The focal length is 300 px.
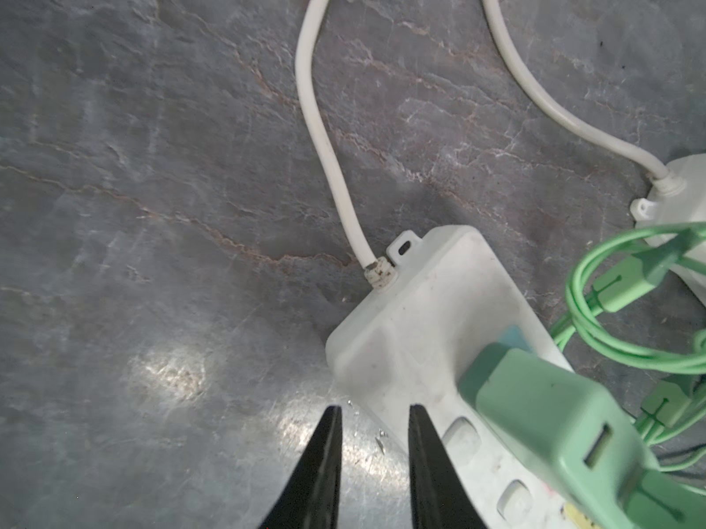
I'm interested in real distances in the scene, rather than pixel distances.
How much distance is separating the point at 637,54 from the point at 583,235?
11.2 centimetres

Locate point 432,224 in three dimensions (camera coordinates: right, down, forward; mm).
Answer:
(40, -19, 144)

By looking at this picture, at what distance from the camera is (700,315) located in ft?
0.642

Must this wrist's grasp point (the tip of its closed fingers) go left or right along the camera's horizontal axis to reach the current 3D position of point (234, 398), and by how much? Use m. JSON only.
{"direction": "left", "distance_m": 0.055}

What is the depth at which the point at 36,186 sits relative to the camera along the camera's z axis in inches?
4.32

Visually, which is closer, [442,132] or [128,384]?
[128,384]

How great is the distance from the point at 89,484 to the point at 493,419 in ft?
0.491

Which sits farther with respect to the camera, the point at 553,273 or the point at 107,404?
the point at 553,273

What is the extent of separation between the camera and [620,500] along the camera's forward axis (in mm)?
79

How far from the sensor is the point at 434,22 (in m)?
0.137

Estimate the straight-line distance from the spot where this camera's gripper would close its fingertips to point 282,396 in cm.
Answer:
5.3

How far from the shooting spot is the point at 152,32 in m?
0.113

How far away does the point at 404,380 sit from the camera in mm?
112

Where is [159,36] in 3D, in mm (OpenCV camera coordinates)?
(-72, -80, 114)

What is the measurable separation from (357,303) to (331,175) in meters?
0.055

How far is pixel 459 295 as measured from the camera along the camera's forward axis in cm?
11.5

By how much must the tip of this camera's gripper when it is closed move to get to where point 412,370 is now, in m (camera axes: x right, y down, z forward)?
(0.017, -0.010, 0.017)

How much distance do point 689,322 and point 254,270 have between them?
11.31 inches

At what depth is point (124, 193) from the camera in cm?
11.5

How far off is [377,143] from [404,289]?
0.066 meters

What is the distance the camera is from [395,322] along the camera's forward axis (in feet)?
0.360

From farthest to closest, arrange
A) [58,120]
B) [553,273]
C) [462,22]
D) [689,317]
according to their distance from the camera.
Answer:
[689,317] > [553,273] > [462,22] > [58,120]

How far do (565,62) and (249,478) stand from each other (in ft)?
0.833

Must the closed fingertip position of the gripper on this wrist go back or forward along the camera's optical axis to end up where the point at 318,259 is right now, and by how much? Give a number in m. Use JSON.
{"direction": "forward", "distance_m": 0.037}

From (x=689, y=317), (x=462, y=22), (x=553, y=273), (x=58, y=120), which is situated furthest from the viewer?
(x=689, y=317)

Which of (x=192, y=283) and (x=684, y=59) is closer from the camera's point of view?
(x=192, y=283)

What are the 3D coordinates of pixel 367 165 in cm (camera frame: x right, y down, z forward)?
(0.7, -4.3, 13.5)
